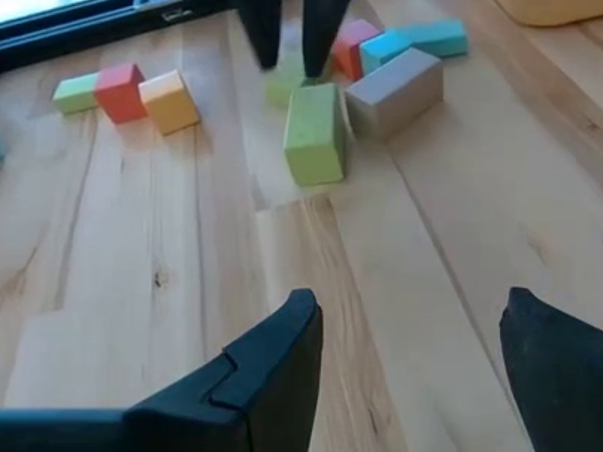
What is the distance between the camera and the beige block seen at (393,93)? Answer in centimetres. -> 29.9 centimetres.
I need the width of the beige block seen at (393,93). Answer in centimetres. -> 4.0 centimetres.
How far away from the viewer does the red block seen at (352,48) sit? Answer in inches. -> 13.2 inches.
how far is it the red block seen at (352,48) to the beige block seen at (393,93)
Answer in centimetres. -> 6.2 centimetres.
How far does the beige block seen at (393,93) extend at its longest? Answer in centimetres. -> 6.9 centimetres.
